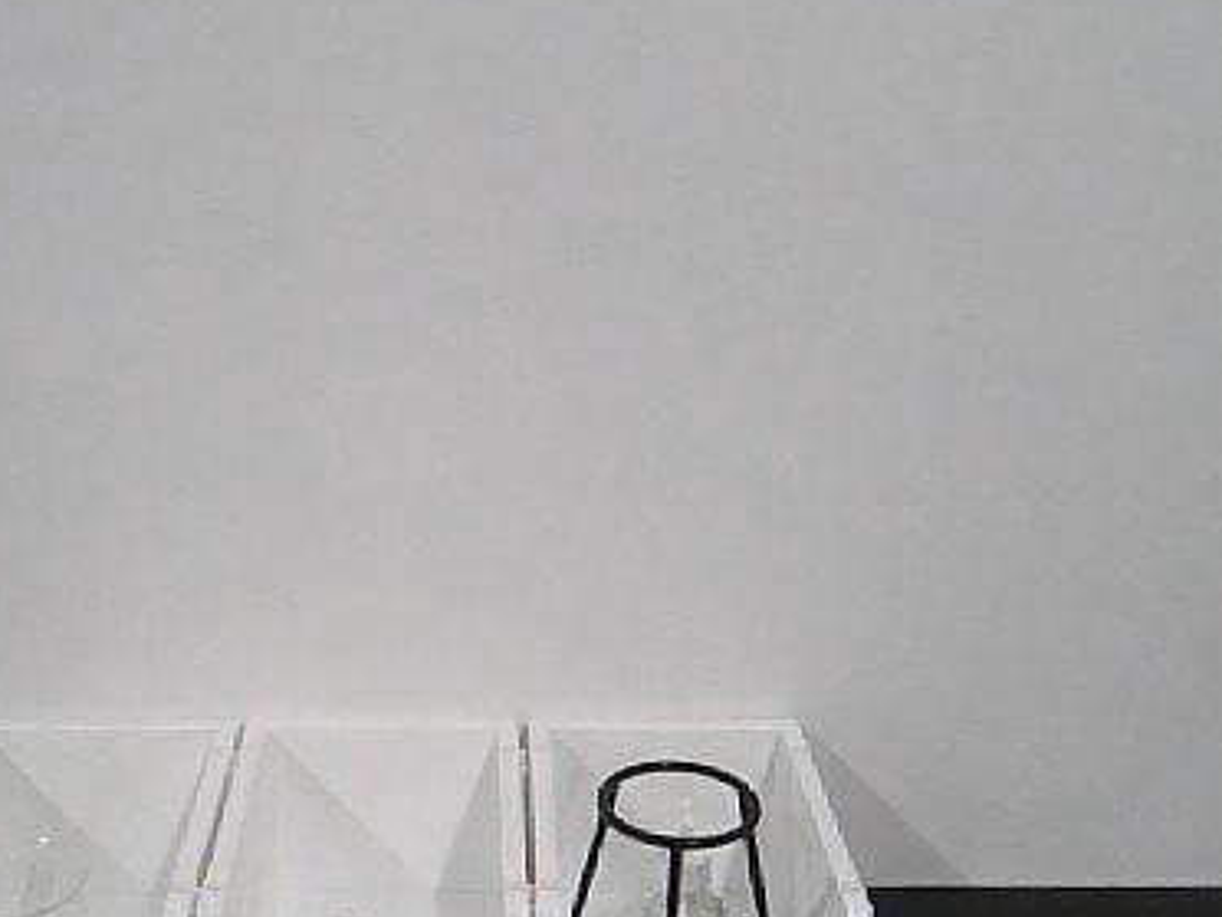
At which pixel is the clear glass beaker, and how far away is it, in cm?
(24, 885), 92.5 cm
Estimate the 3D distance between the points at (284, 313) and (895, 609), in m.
0.366
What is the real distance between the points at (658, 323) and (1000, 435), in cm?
19.3
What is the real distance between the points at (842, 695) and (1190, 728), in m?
0.207
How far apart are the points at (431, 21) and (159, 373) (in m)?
0.220
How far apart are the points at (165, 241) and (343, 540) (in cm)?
17.9
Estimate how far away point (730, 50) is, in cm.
77.2
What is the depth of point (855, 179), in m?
0.798
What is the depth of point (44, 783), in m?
0.914
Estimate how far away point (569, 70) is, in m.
0.774
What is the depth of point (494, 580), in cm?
88.1
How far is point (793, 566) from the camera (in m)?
0.878
